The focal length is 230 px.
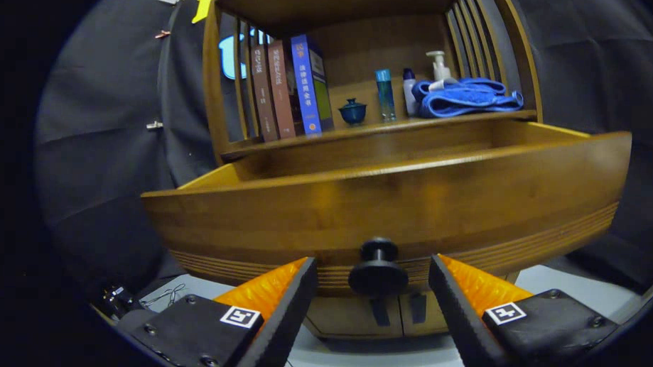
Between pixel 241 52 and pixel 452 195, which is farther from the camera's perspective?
pixel 241 52

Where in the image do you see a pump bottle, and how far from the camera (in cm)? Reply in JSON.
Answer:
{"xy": [439, 67], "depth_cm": 48.3}

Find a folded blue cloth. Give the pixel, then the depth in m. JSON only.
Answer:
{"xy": [465, 97], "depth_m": 0.311}

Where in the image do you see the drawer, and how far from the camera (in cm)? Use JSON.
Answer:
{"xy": [396, 199], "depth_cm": 14.2}

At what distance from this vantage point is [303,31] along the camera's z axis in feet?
2.041

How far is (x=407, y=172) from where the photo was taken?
134mm

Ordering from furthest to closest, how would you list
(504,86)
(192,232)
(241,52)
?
(241,52) > (504,86) > (192,232)

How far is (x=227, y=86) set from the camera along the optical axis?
1048 millimetres

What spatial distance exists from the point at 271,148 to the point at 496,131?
401 mm

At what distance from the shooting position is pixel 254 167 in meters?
0.426

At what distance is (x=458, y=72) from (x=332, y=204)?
0.672 m

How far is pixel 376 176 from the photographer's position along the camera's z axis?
0.139 meters

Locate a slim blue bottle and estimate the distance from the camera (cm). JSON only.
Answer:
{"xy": [383, 94], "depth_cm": 54.9}

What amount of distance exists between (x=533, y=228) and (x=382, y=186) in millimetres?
133

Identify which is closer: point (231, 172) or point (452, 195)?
point (452, 195)

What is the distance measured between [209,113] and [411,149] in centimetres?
37.0

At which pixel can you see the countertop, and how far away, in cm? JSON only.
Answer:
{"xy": [311, 139], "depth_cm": 36.6}

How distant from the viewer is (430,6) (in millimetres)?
445

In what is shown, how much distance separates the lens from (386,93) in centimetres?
54.4

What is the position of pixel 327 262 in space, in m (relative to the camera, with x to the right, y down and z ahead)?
(-0.001, 0.071, 0.174)

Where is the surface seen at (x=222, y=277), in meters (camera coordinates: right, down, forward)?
(-0.115, 0.113, 0.211)

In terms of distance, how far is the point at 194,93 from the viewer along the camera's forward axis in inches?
43.59

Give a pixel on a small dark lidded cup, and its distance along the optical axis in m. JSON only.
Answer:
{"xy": [352, 111], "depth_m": 0.571}
